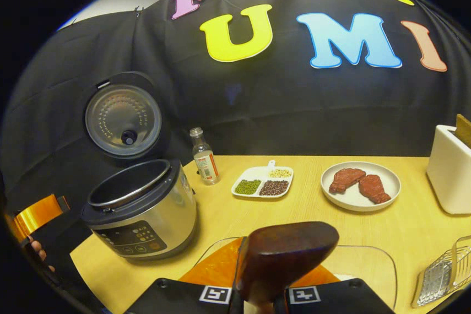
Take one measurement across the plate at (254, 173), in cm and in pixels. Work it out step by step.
Real size ~ 16.8 cm
Opposite edges: (237, 179), (292, 179)
Size in pixels = 292 - 237 = 55 px
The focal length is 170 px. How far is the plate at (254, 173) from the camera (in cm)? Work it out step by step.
Distance = focal length * real size / size in pixels = 170 * 16.8 / 55 = 51.9 cm
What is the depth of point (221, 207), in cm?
43.5
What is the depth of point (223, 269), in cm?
9.2
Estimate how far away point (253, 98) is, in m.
0.620
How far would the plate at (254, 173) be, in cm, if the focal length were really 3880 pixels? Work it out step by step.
Distance = focal length * real size / size in pixels = 3880 * 16.8 / 55 = 1185.2 cm
